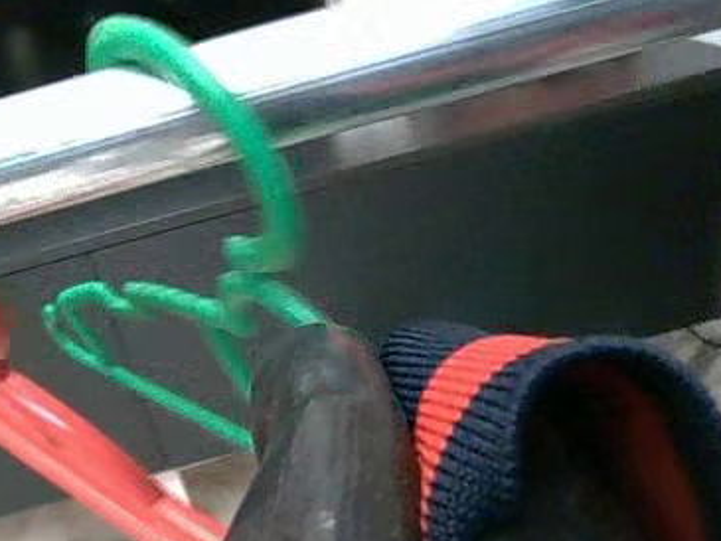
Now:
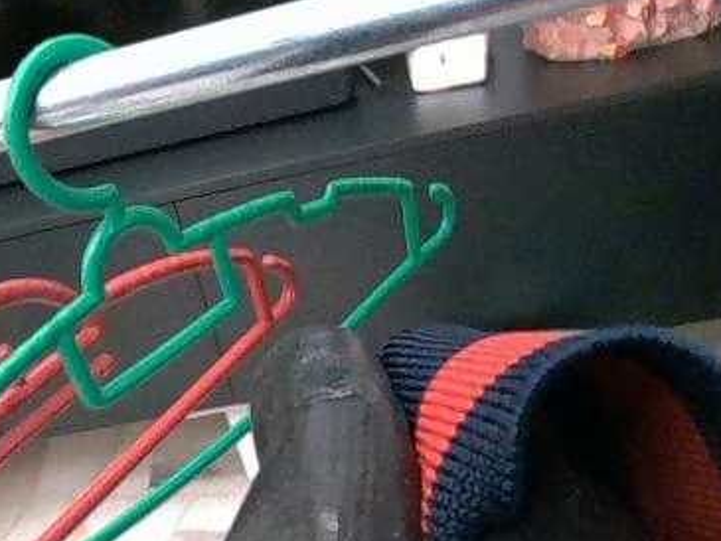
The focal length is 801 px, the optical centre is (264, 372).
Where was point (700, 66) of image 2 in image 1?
[622, 87]
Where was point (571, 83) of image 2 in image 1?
[496, 110]
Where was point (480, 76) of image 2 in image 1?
hidden
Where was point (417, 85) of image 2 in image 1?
hidden
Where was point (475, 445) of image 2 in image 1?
on the gripper
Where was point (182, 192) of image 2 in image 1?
[93, 246]
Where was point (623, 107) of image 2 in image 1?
[553, 131]
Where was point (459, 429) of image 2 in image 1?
on the gripper
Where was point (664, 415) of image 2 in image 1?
on the gripper
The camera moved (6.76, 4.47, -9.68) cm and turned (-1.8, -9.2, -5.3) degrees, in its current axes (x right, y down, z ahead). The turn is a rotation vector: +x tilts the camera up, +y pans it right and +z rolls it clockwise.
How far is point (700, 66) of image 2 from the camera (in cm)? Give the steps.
In image 1: (622, 87)
Lens distortion: small
With the camera's turn undone = (622, 87) rotated by (1.8, 9.2, 5.3) degrees = (825, 74)
Shift in x = 825 - 700 = 125 px
Pixels from centre = 825 - 264 = 561 px
Depth = (focal length · move right - pixels from centre · move ahead) / shift = (801 · 6.76 - 561 · (-9.68)) / 125 = (5414.76 - (-5430.48)) / 125 = 10845.24 / 125 = 86.8 cm
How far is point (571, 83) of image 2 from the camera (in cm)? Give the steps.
In image 1: (496, 110)
Lens distortion: small
With the camera's turn undone = (496, 110) rotated by (1.8, 9.2, 5.3) degrees = (674, 94)
Shift in x = 674 - 571 = 103 px
Pixels from centre = 674 - 264 = 410 px
Depth = (focal length · move right - pixels from centre · move ahead) / shift = (801 · 6.76 - 410 · (-9.68)) / 103 = (5414.76 - (-3968.8)) / 103 = 9383.56 / 103 = 91.1 cm
